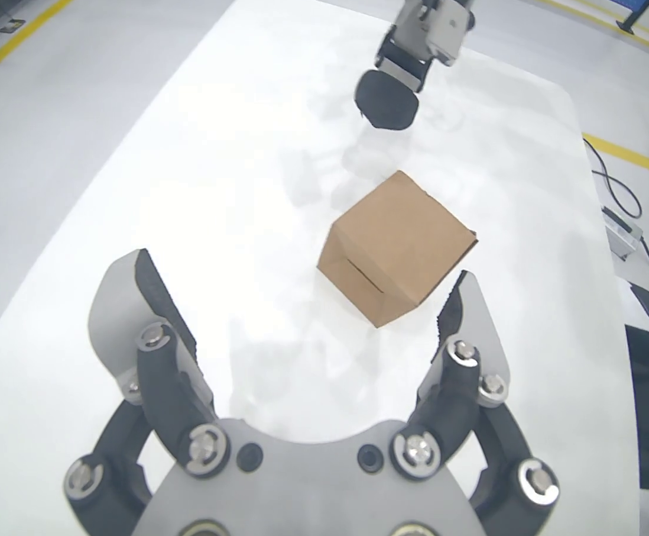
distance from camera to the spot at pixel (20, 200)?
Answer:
87.9 centimeters
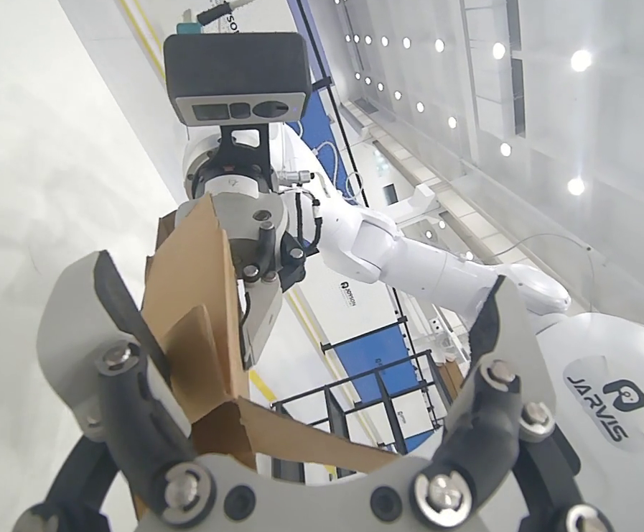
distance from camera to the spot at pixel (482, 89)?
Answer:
491.8 centimeters
